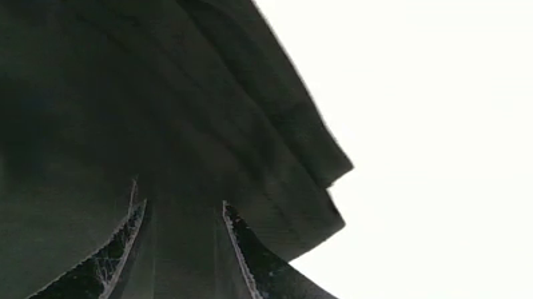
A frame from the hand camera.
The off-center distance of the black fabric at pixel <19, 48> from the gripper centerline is 4.0 cm to the left.
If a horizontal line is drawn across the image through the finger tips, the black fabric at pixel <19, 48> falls above it.
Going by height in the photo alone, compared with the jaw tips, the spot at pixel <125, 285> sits lower.
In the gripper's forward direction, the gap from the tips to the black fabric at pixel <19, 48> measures 2.2 cm.
